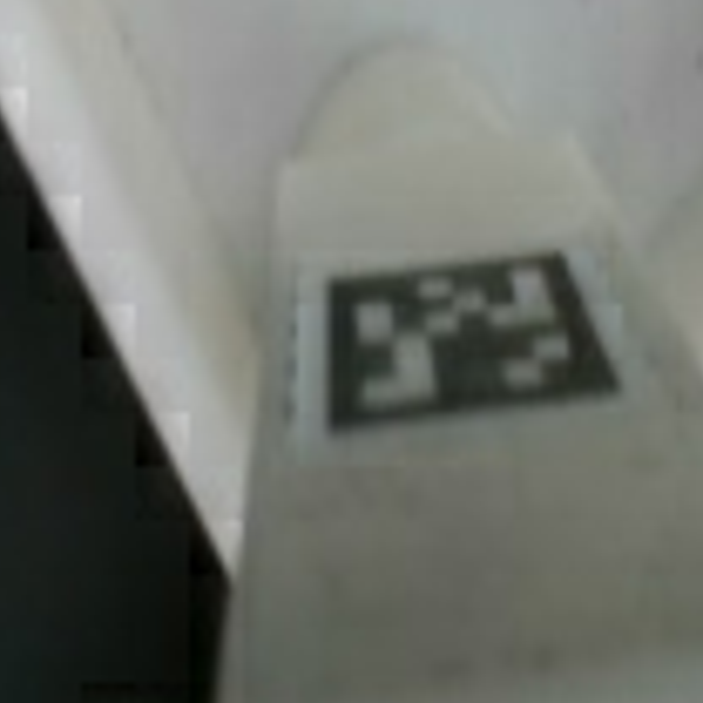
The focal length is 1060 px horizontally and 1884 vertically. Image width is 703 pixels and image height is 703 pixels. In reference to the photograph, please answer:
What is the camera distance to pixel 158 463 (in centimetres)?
14.5

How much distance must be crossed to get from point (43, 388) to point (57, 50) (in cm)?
4.2

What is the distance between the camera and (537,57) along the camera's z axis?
0.445 ft

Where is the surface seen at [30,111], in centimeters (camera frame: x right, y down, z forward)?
(-3.2, -1.3, 10.7)

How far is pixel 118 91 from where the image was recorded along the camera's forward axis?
12.2cm

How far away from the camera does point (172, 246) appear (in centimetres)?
11.8

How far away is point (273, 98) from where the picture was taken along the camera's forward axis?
13.4cm

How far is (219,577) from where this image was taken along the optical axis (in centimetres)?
14.9

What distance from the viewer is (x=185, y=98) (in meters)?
0.134

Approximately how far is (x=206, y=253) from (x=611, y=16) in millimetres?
54

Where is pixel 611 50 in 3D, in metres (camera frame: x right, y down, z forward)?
(0.034, -0.022, 0.136)

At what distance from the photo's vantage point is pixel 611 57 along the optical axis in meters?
0.136

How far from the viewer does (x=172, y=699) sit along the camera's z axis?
0.498 feet

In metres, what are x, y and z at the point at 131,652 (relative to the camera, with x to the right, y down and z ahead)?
(-0.030, 0.023, 0.150)
